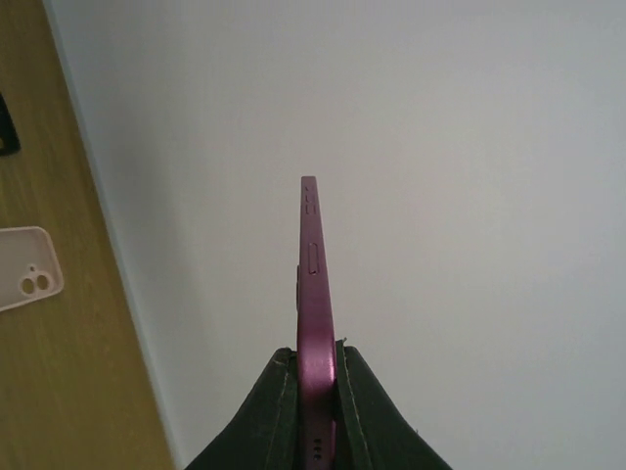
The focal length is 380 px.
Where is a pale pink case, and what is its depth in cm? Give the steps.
Position in the image: (31, 276)
Edges: (31, 226), (31, 302)
Span in the image = 302 − 226 = 76 px
True span ≈ 8.1 cm
Depth = focal length × true span / span in the image = 380 × 8.1 / 76 = 40.5 cm
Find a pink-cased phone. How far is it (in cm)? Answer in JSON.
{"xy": [316, 332], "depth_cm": 8.2}
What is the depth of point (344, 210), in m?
0.499
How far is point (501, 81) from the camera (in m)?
0.451
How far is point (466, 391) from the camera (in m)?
0.496
